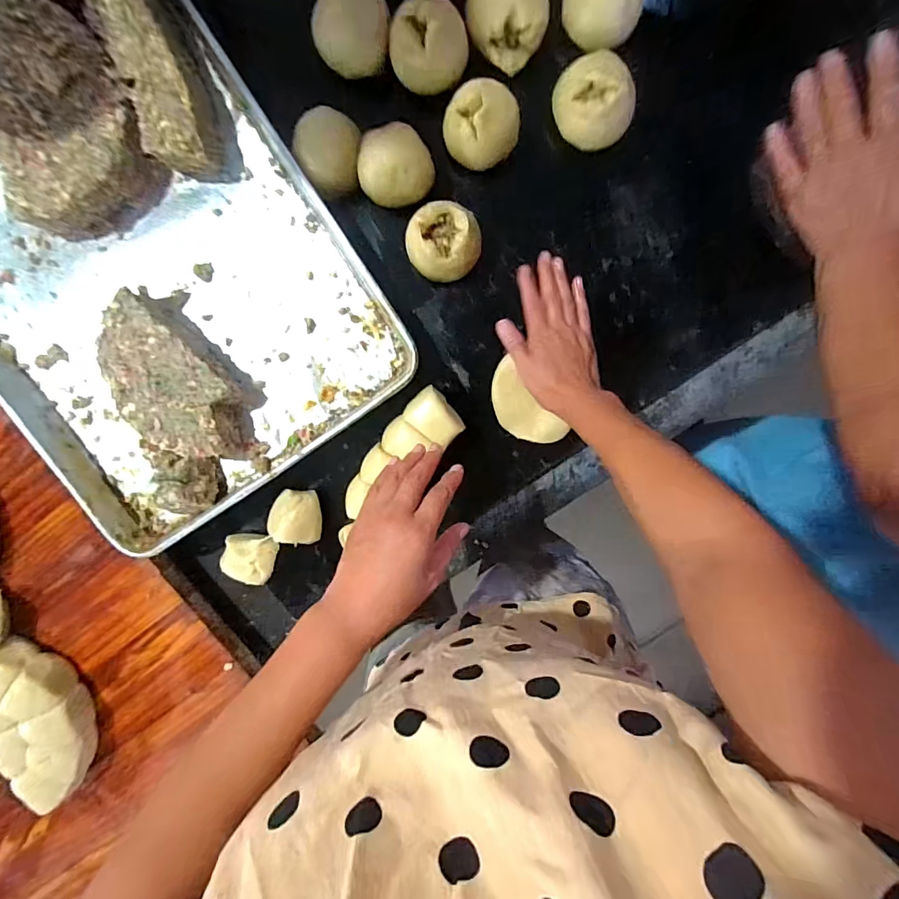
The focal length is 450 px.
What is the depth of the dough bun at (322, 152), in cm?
46.7
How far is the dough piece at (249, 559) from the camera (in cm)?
52.1
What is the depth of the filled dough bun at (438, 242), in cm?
47.8
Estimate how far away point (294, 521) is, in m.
0.497
